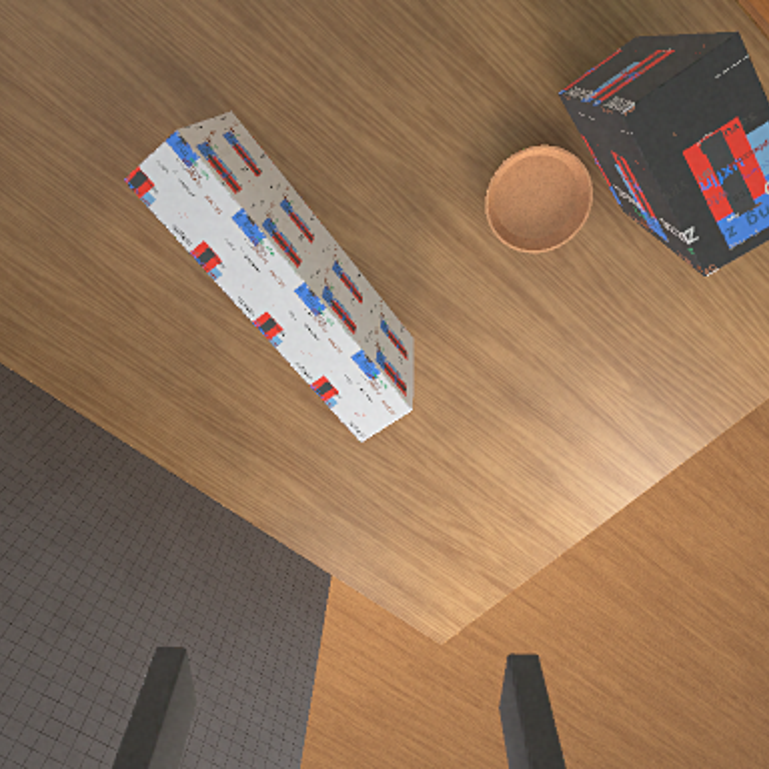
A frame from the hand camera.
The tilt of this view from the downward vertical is 28°.
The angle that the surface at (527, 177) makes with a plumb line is 90°.
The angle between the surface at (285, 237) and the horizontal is 90°.
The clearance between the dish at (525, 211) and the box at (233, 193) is 10 cm.
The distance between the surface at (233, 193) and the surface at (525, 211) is 21 cm.
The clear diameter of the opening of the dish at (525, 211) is 7 cm.
